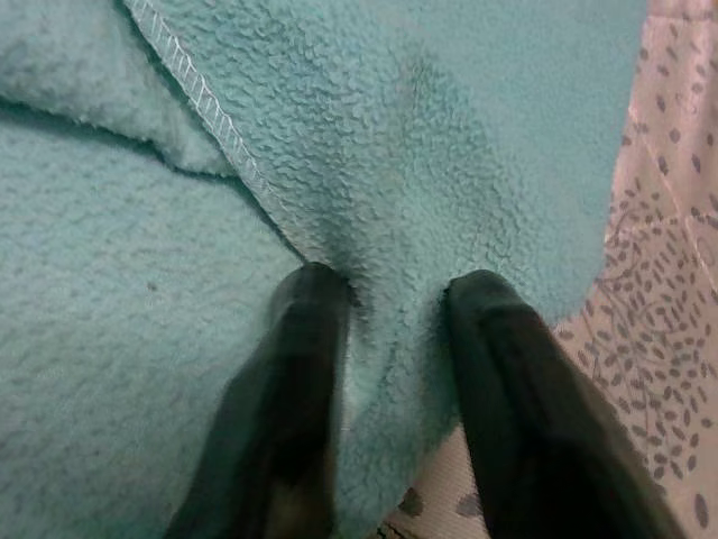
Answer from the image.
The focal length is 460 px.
depth gap the point at (x=433, y=249) vs the point at (x=21, y=482)	0.03 metres
depth reading for the point at (x=205, y=146)	0.09 metres
lens-to-point at (x=154, y=158) distance	0.09 metres
